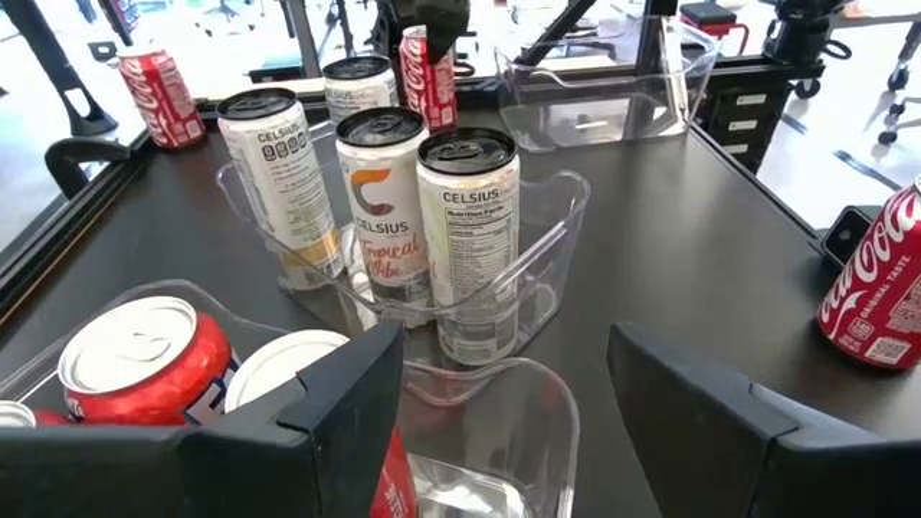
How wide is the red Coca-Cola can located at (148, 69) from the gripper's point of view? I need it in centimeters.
6.8 cm
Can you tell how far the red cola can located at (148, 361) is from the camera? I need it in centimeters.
19.6 cm
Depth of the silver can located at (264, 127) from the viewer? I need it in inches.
12.1 in
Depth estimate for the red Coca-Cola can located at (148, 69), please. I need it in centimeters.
58.2 cm
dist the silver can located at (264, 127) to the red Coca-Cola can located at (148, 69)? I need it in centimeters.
41.3 cm
